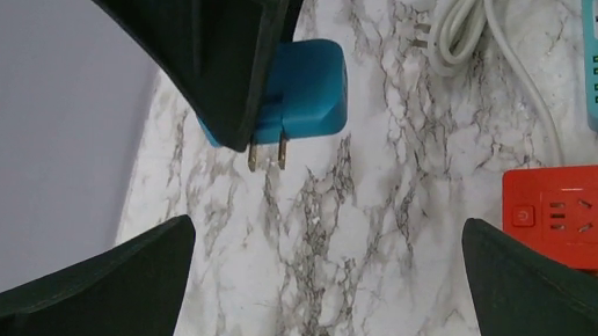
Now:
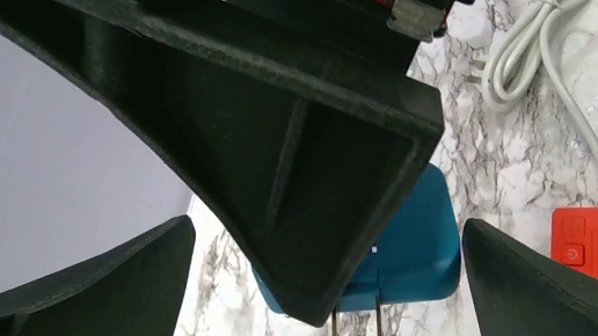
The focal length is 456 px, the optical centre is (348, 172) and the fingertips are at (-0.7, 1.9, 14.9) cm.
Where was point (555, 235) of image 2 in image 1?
[506, 198]
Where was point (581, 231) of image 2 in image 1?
[531, 192]
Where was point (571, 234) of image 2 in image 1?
[522, 196]
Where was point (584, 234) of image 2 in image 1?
[534, 195]
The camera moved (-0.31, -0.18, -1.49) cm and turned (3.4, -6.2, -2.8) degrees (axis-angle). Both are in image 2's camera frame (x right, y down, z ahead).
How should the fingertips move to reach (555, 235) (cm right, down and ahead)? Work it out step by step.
Match in image 1: (506, 198)
Lens distortion: small
With the camera's turn undone = (506, 198) rotated by (-3.4, 6.2, 2.8) degrees = (563, 236)
Shift in x = 563 - 555 = 8 px, too small to triangulate
Depth by eye ~ 28.1 cm
Right of the camera = (x - centre x) * depth / focal length = (555 - 348) * 28.1 / 456 = 12.8 cm
Down from the camera = (y - centre y) * depth / focal length = (235 - 172) * 28.1 / 456 = 3.9 cm
From the fingertips = (right, down, depth) - fingertips = (12.8, 3.9, 28.1) - (-0.7, 1.9, 14.9) = (13.5, 2.0, 13.2) cm
Between the fingers? no
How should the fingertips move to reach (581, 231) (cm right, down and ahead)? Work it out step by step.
Match in image 1: (531, 192)
Lens distortion: small
With the camera's turn undone = (531, 192) rotated by (-3.4, 6.2, 2.8) degrees = (590, 232)
Shift in x = 590 - 581 = 9 px, too small to triangulate
Depth by eye ~ 27.3 cm
Right of the camera ~ 14.1 cm
Down from the camera ~ 3.6 cm
From the fingertips = (right, down, depth) - fingertips = (14.1, 3.6, 27.3) - (-0.7, 1.9, 14.9) = (14.8, 1.7, 12.4) cm
Between the fingers? no
